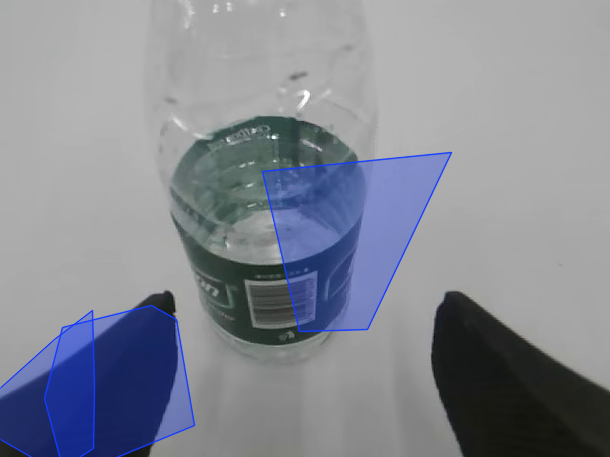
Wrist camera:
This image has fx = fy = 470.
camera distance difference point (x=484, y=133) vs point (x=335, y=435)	10.6 cm.
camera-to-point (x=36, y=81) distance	30.7 cm.
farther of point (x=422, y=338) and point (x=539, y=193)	Point (x=539, y=193).
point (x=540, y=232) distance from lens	22.9 cm.
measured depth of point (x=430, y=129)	27.9 cm.
